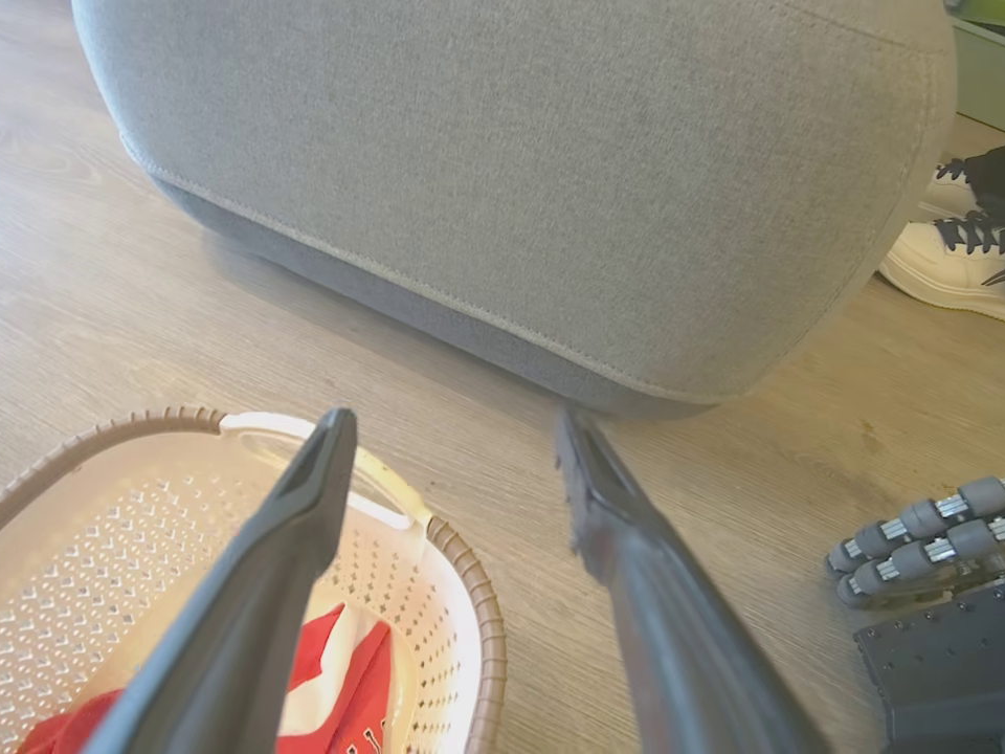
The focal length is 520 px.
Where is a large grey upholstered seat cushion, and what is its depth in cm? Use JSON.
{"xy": [516, 178], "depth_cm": 28.5}
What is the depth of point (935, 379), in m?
0.589
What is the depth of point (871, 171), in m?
0.232
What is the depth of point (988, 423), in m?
0.555
